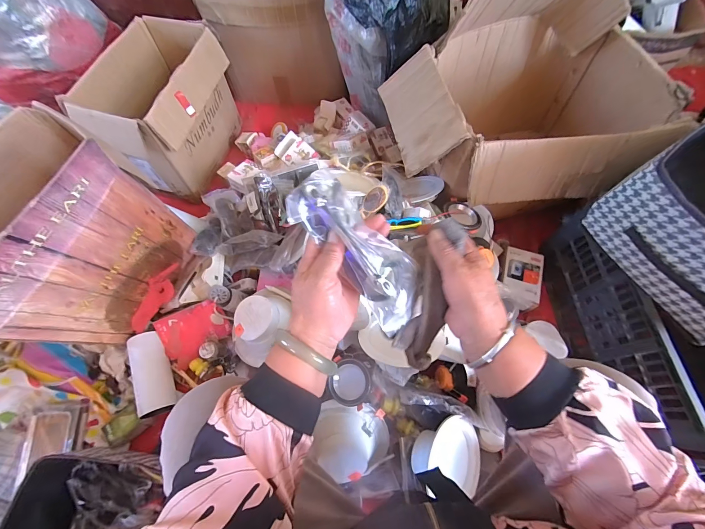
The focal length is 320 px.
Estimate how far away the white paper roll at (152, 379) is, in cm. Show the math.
Endpoints: (140, 333), (159, 410)
Actual size ~ 17.7 cm
Size in pixels = sqrt((159 - 140)**2 + (410 - 333)**2) = 79 px
Depth = focal length * actual size / size in pixels = 320 * 17.7 / 79 = 71.7 cm
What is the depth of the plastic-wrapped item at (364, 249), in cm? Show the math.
Endpoints: (301, 184), (413, 316)
Actual size ~ 17.7 cm
Size in pixels = sqrt((413 - 301)**2 + (316 - 184)**2) = 173 px
Depth = focal length * actual size / size in pixels = 320 * 17.7 / 173 = 32.7 cm
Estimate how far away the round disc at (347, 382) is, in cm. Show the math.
Endpoints: (349, 358), (349, 406)
Actual size ~ 10.0 cm
Size in pixels = 406 - 358 = 48 px
Depth = focal length * actual size / size in pixels = 320 * 10.0 / 48 = 66.7 cm
